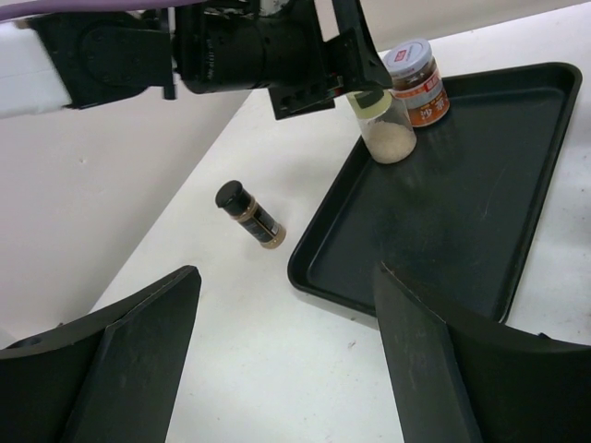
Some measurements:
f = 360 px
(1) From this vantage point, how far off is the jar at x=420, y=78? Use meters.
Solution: 0.431 m.
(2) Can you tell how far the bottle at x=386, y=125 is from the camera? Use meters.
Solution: 0.437 m.
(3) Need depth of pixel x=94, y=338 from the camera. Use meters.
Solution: 0.077 m.
